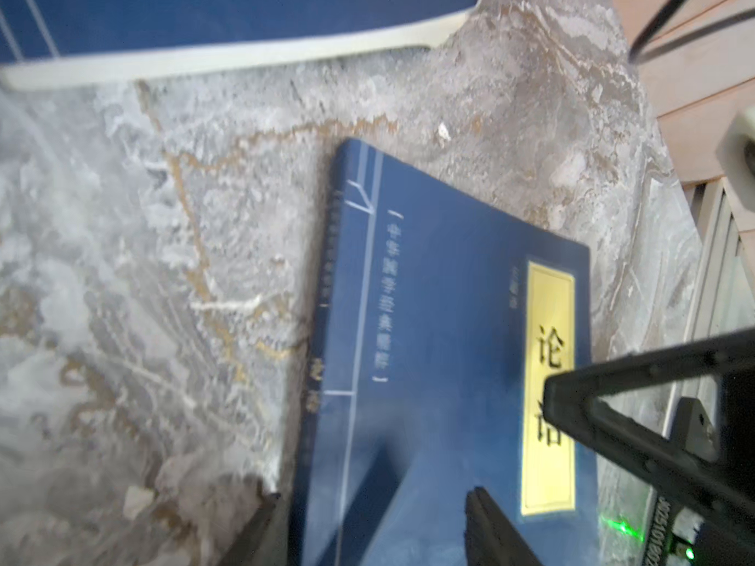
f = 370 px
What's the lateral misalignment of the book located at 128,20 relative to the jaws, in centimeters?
Laterally, the book located at 128,20 lies away from the gripper tips by 5.0 centimeters left.
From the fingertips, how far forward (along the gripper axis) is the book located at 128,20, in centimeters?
To be level with the book located at 128,20, the gripper must still advance 2.8 centimeters.
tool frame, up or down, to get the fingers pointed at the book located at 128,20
In the gripper's own frame, pointing straight at the book located at 128,20 requires the gripper to move up.
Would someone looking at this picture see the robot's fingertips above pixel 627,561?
Yes.
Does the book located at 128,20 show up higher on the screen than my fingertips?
Yes.
